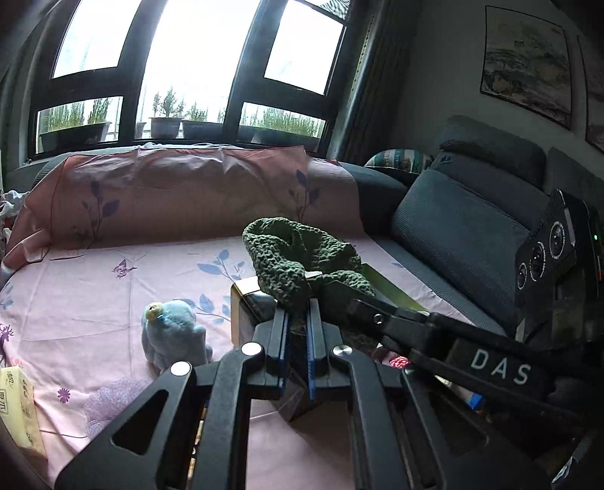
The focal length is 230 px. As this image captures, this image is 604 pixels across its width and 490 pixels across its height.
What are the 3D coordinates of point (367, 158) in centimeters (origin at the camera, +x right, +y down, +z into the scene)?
(38.1, -52.3, 126.3)

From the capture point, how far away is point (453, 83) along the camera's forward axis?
85.9 centimetres

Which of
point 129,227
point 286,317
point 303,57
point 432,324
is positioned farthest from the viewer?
point 303,57

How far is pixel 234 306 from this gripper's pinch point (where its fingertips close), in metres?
0.149

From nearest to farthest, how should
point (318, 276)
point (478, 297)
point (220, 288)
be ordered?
1. point (318, 276)
2. point (220, 288)
3. point (478, 297)

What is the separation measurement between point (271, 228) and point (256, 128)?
125.3 cm

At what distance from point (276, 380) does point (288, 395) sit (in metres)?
0.160

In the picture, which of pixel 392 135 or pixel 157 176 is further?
pixel 392 135

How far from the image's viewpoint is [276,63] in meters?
0.961

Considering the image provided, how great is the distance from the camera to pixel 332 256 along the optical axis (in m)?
0.135

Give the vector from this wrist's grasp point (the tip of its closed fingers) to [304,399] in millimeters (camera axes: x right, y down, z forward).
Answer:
(2, 111, 56)

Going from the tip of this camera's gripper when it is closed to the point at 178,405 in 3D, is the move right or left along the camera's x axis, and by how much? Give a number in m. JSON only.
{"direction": "left", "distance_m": 0.035}

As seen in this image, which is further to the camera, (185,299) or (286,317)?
(185,299)

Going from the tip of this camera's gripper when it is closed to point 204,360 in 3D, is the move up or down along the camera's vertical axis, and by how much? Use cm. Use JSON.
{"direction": "down", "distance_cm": 9.9}

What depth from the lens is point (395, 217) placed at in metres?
0.850

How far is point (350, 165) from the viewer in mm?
879

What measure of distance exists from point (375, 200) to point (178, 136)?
1058mm

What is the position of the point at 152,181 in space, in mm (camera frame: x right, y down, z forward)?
(-358, -156, 452)

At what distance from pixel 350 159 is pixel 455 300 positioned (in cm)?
96.7

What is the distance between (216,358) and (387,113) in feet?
4.867

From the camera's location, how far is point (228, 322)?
0.335 meters

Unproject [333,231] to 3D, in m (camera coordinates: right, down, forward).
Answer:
(0.097, -0.048, 0.733)

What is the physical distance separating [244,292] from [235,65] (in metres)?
1.232

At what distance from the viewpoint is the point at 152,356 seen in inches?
8.62

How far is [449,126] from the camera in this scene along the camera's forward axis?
822 mm

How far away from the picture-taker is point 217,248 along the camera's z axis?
1.623ft

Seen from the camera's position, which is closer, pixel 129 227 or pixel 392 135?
pixel 129 227
